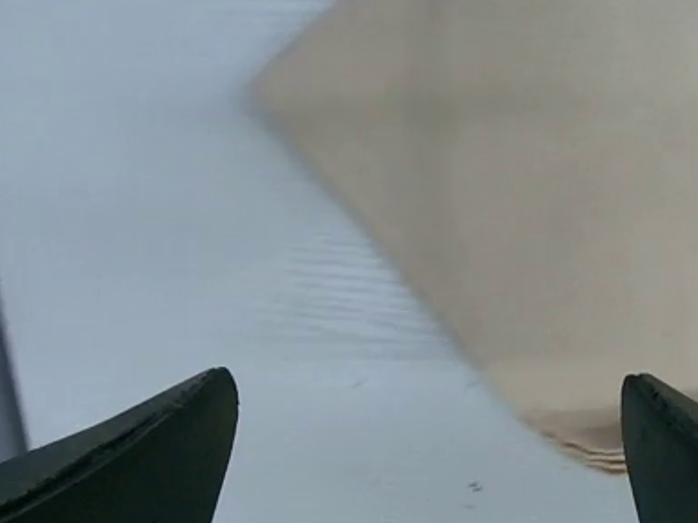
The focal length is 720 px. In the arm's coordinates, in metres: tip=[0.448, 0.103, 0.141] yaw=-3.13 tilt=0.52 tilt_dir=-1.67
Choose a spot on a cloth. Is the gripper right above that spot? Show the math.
Cloth: at (682, 122)
Going straight down, the gripper lands at: (425, 229)
Gap right in the picture ≈ 0.093 m
Gap up in the picture ≈ 0.039 m
Picture right, in the arm's axes = (cos(yaw), sin(yaw)) = (cos(-3.13), sin(-3.13)) = (-1.000, -0.012)
Picture up, in the arm's axes = (-sin(yaw), cos(yaw)) = (0.012, -1.000)
Move = gap right × picture right + gap up × picture up = 0.093 × (-1.000, -0.012) + 0.039 × (0.012, -1.000) = (-0.093, -0.040) m
Goal = tip + move = (0.448, 0.103) + (-0.093, -0.040) = (0.355, 0.063) m
Distance to move = √((-0.093)² + (-0.040)²) = 0.101 m
Lined up (within 0.02 m)? 0.101 ≥ 0.02, so no
